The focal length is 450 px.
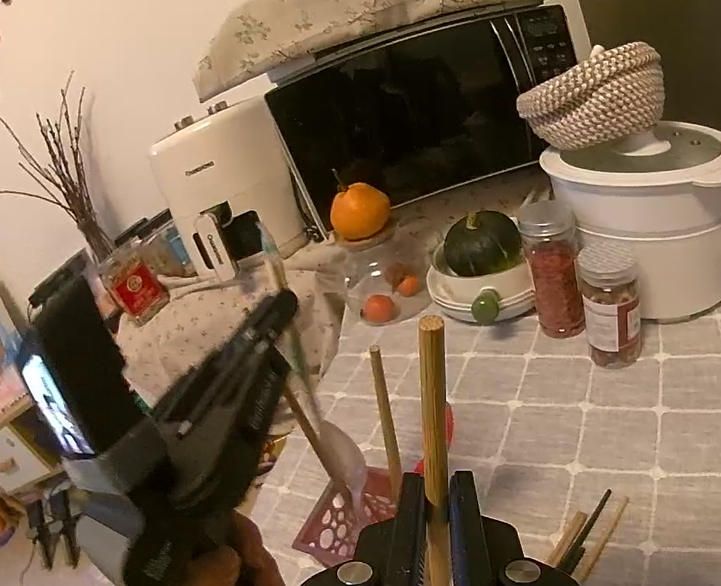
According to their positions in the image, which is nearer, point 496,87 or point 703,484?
point 703,484

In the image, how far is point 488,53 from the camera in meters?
0.550

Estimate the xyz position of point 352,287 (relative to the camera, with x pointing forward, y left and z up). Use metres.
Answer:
(0.642, 0.011, 0.008)

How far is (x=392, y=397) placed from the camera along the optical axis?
0.495 meters

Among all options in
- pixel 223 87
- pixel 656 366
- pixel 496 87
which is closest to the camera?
pixel 656 366

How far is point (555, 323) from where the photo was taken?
1.503 ft

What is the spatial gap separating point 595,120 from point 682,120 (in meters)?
0.386

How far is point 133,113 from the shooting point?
0.879 metres

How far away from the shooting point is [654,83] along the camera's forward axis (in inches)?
13.69

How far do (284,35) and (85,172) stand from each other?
708 mm

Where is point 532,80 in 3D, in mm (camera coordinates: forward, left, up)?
(554, -226, 314)

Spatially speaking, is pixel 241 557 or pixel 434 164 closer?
pixel 241 557

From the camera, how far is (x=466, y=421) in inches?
16.54

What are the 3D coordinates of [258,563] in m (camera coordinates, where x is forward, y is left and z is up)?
(0.179, 0.053, -0.123)

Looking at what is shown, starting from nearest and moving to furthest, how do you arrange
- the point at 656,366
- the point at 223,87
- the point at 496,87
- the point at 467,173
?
the point at 656,366, the point at 223,87, the point at 496,87, the point at 467,173

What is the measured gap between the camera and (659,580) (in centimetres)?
20.8

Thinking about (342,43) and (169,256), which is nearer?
(342,43)

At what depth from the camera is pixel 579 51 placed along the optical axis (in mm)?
785

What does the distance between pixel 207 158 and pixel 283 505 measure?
0.537m

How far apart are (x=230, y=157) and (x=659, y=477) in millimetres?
717

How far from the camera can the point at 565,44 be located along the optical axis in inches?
21.11

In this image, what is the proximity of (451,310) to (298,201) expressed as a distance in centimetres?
37.6

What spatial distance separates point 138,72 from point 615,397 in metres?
1.074
